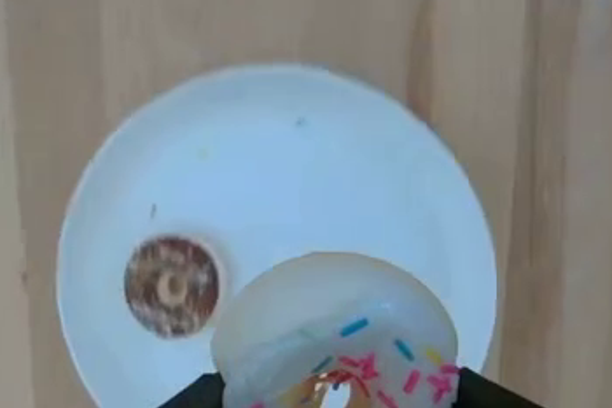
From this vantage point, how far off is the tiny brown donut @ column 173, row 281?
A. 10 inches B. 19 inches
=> A
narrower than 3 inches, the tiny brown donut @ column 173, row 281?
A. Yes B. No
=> A
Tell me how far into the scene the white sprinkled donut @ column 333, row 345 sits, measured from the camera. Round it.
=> 4 inches
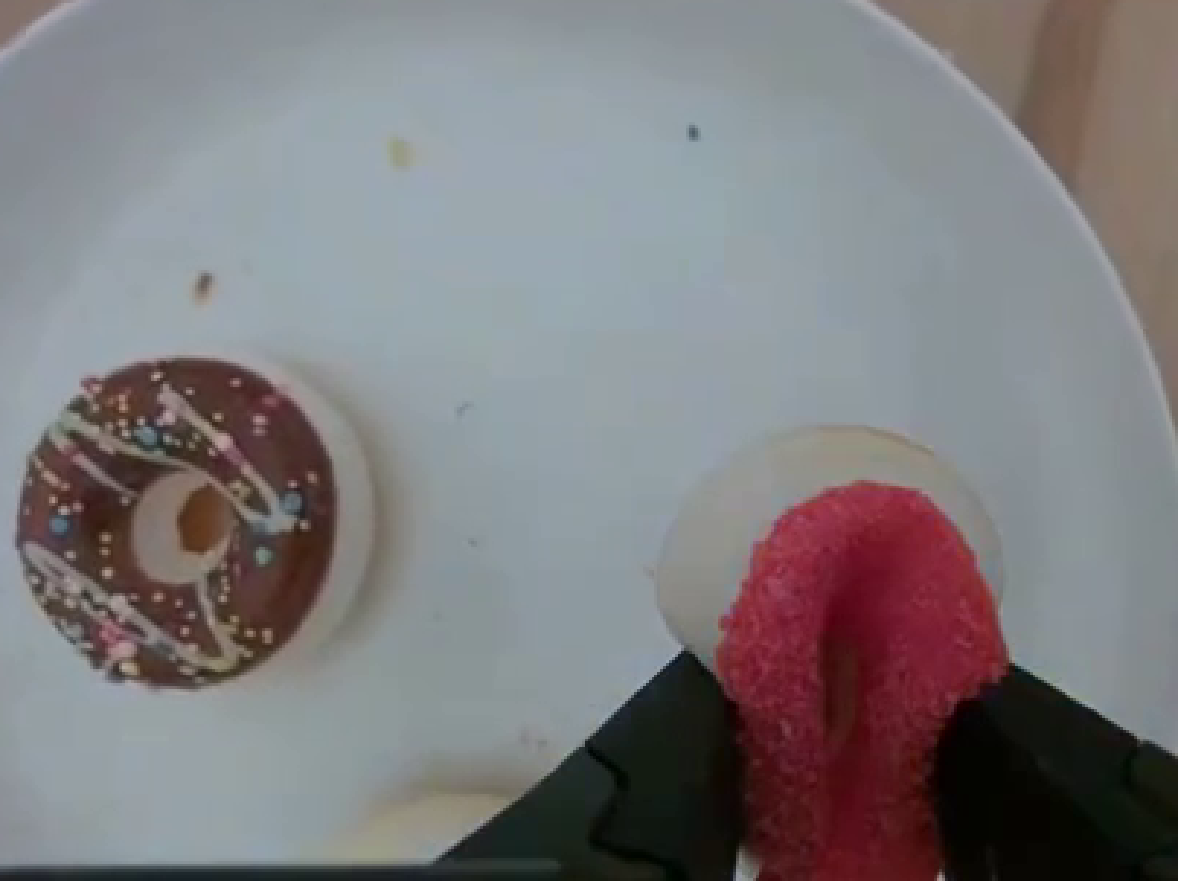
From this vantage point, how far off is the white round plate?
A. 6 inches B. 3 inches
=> A
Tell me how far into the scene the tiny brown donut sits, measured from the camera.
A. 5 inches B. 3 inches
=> A
